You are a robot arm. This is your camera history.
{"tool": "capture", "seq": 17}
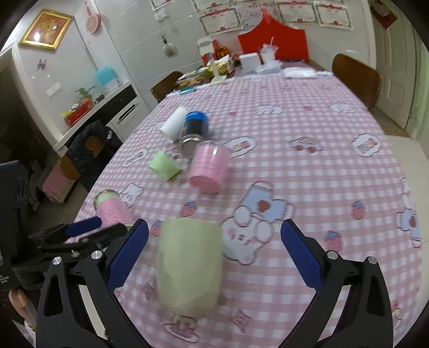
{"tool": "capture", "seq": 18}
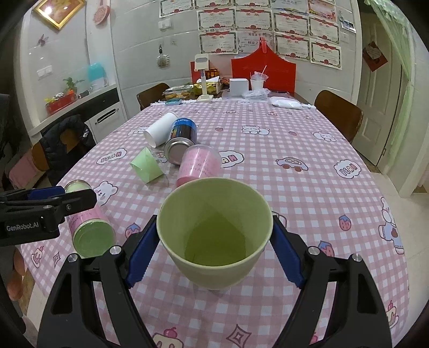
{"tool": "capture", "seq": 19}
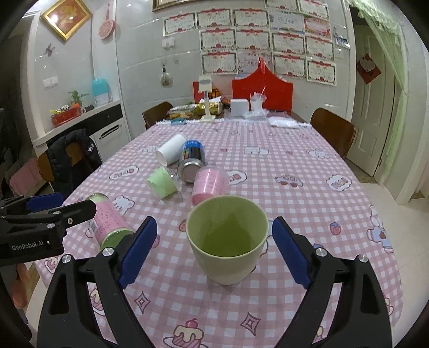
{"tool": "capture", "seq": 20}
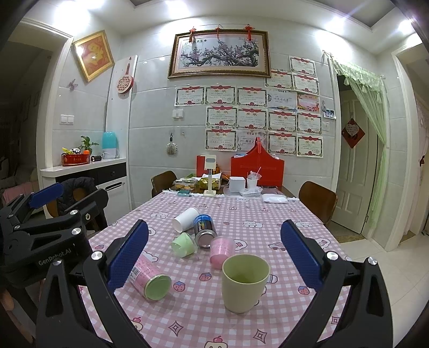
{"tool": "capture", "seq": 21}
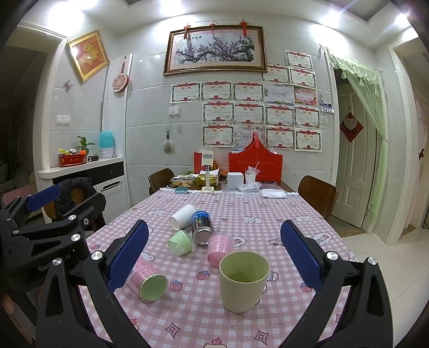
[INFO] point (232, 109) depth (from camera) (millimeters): 1341
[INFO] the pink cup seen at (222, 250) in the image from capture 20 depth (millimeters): 358
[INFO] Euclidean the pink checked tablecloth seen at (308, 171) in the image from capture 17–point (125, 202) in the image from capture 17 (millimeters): 378
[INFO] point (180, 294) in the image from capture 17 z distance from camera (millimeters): 127
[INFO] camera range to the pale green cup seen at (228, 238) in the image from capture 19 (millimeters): 207
